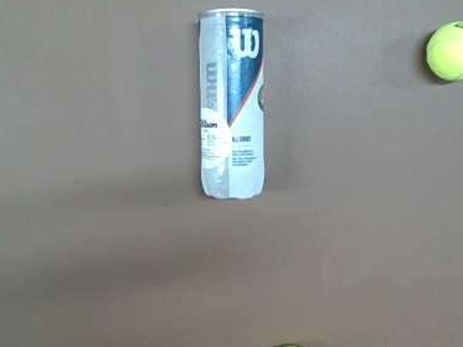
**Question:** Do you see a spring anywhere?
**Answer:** No.

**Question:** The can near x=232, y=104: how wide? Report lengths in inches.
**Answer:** 2.7 inches.

